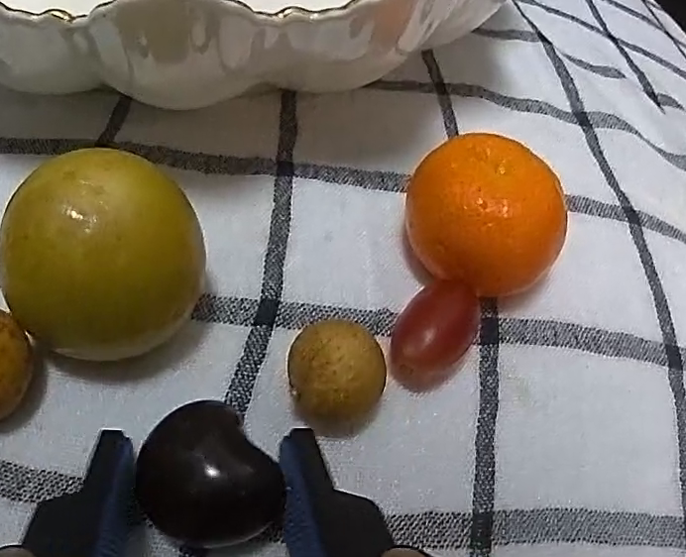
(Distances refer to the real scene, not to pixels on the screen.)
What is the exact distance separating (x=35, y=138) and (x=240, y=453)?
0.439ft

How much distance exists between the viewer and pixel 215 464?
10.5cm

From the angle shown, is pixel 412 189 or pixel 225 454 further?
pixel 412 189

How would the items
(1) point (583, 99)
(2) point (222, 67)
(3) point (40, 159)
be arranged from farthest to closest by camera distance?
(1) point (583, 99) > (3) point (40, 159) > (2) point (222, 67)

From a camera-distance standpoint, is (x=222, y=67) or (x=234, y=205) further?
(x=234, y=205)

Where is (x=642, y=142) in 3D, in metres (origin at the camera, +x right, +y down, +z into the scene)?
(0.124, -0.053, 0.222)

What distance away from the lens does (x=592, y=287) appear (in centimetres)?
17.5

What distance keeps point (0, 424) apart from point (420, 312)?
10.1 cm

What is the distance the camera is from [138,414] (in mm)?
129

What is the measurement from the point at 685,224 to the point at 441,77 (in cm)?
10.9

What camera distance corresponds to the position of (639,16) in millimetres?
309

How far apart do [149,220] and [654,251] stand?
0.530ft

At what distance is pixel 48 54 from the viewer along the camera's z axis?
0.452ft

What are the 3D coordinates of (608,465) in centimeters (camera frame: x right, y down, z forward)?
(7.0, 4.6, 14.1)

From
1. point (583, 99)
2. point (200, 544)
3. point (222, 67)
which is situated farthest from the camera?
point (583, 99)

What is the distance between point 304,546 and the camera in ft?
0.310

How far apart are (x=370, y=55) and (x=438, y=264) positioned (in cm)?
5.8

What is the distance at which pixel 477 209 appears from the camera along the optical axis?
14.7 centimetres

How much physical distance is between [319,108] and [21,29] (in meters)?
0.107

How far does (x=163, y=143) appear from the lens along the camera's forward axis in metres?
0.186

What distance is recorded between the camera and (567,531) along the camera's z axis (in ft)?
0.423

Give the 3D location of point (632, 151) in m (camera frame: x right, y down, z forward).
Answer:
(0.116, -0.049, 0.219)

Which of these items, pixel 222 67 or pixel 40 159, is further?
pixel 40 159
